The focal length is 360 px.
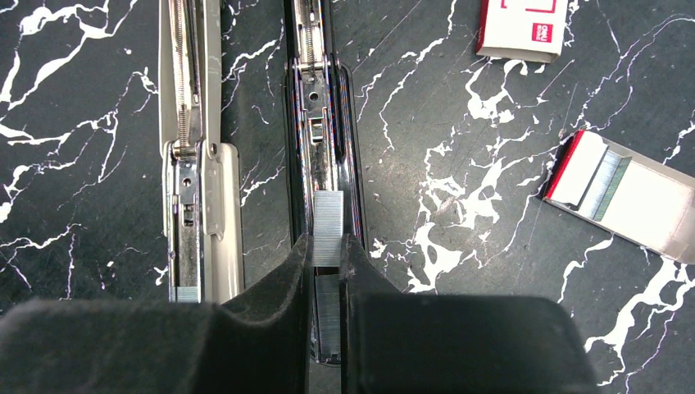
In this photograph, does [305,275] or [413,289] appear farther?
[413,289]

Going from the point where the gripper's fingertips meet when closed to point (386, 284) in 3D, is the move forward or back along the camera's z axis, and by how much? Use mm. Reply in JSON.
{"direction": "back", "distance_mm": 57}

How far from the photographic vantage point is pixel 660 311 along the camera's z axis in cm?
18.2

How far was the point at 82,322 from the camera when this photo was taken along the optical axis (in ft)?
0.106

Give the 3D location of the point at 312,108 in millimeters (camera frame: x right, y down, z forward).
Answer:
(-16, -42, 164)

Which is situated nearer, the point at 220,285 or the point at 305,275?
the point at 305,275

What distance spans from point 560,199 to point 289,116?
14.2 cm

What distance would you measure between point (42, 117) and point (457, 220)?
0.239 m

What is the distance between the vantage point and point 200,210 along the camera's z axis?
0.546ft

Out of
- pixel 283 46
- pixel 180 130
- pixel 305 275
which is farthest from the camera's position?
pixel 283 46

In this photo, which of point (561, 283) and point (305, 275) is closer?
point (305, 275)

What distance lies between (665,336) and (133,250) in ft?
0.941

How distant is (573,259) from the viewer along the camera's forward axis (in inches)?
7.25

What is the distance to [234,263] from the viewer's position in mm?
186

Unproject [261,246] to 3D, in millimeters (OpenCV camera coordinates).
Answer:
(-47, 25, 193)

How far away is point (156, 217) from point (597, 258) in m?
0.238

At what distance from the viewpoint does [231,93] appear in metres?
0.194

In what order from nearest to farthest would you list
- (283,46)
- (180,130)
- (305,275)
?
(305,275)
(180,130)
(283,46)

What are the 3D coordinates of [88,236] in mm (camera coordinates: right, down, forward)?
(-146, 20, 198)

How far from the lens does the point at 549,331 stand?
0.032 metres

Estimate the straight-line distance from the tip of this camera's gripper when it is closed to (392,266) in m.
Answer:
0.053

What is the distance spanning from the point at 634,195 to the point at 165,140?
0.763 feet

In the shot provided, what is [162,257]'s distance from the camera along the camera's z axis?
7.71 inches

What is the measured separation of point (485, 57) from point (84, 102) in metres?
0.223

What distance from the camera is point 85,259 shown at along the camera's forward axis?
0.198m

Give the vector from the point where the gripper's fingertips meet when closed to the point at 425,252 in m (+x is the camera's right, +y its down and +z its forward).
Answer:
(0.049, 0.010, 0.039)

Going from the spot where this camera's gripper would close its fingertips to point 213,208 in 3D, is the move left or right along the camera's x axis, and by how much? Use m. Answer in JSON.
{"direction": "left", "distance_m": 0.058}
